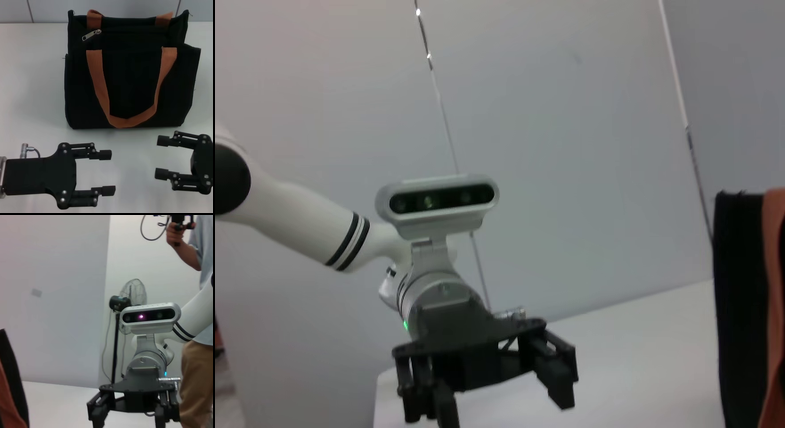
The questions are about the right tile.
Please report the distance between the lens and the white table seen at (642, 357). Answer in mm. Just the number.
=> 711
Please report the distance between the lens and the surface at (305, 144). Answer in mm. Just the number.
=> 867
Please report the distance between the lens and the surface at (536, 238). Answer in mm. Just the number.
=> 929
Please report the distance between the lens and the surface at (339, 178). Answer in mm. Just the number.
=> 876
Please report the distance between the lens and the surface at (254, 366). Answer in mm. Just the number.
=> 870
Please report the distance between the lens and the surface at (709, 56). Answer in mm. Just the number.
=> 892
